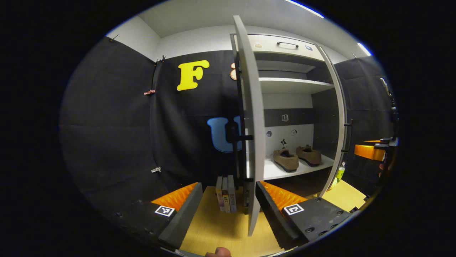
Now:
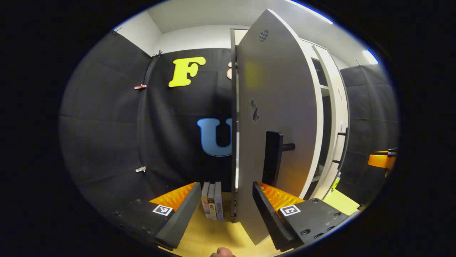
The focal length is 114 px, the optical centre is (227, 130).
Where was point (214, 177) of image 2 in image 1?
[226, 171]
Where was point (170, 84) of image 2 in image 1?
[178, 88]
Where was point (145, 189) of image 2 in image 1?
[160, 189]
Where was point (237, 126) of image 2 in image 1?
[245, 123]
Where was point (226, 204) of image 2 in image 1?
[238, 196]
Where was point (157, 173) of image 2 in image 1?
[171, 173]
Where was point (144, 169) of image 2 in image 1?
[159, 169]
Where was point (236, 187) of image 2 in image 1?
[248, 179]
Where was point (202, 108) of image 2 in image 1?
[210, 109]
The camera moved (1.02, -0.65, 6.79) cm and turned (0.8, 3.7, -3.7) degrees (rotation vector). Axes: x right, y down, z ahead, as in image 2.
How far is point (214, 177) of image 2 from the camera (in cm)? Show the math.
Match in image 1: (226, 171)
Lens distortion: too large to triangulate
Depth by eye ≈ 91.1 cm
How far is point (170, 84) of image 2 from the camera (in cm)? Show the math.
Match in image 1: (178, 88)
Lens distortion: too large to triangulate
Depth by eye ≈ 78.9 cm
